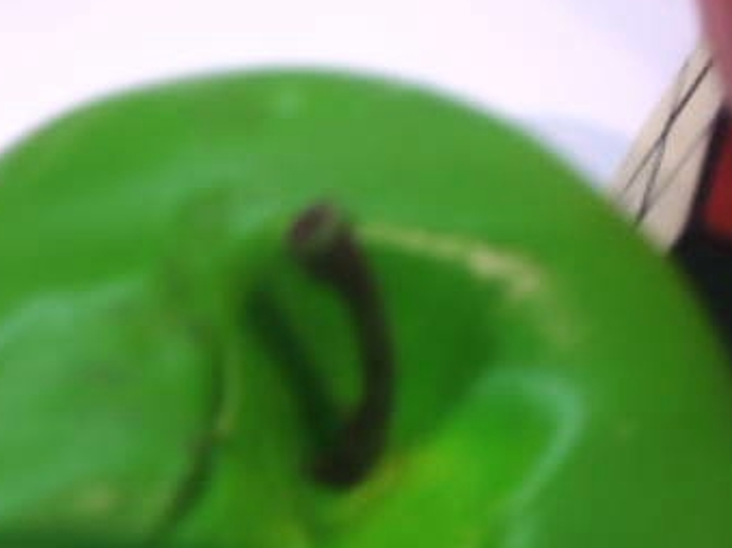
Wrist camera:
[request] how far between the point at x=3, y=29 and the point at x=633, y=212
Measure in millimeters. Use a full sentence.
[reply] The distance separating the point at x=3, y=29 and the point at x=633, y=212 is roughly 110 millimetres.
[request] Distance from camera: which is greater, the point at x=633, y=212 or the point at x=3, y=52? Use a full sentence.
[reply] Comparing the point at x=3, y=52 and the point at x=633, y=212, the more distant object is the point at x=3, y=52.
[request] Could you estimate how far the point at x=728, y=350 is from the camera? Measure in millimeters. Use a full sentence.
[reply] Judging by eye, the point at x=728, y=350 is 108 millimetres from the camera.
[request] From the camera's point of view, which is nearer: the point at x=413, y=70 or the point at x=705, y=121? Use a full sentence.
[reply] Comparing the point at x=413, y=70 and the point at x=705, y=121, the smaller distance from the camera belongs to the point at x=705, y=121.
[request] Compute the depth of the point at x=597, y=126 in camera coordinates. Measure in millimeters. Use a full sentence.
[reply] The distance between the lens and the point at x=597, y=126 is 192 millimetres.
